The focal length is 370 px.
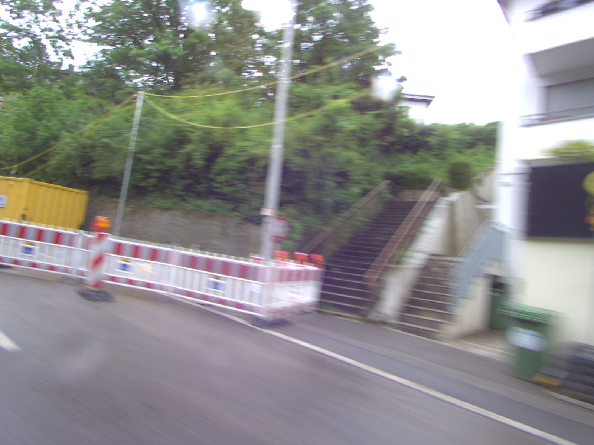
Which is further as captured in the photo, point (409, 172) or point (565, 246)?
point (409, 172)

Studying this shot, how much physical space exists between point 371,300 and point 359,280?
1133mm

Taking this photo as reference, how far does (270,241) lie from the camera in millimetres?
9395

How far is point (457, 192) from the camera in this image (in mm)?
15714

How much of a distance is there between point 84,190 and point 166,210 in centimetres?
545

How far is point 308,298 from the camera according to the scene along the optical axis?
26.5 feet

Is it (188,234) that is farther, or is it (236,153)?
(188,234)

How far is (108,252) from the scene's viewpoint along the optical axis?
734 centimetres

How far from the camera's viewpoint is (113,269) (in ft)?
33.1

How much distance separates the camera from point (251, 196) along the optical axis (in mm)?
10772

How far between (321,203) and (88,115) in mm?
12369

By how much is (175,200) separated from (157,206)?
816mm

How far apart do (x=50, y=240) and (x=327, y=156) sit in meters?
7.74

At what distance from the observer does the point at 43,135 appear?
1556 cm

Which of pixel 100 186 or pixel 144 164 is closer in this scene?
pixel 144 164

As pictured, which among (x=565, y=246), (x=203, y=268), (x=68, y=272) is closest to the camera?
(x=565, y=246)

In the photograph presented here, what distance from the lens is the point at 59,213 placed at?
44.3 feet

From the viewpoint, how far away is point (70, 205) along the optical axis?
45.3 feet

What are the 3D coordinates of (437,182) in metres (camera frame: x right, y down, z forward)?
(6.74, -1.84, 17.68)

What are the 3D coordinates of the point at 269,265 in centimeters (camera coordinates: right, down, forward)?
(-70, 106, 940)

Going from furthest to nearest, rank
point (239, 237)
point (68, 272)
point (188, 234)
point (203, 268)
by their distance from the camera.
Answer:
point (188, 234) → point (239, 237) → point (68, 272) → point (203, 268)

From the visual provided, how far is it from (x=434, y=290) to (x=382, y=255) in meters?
2.46

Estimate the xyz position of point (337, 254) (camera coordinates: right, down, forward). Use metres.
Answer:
(1.26, 0.97, 11.37)
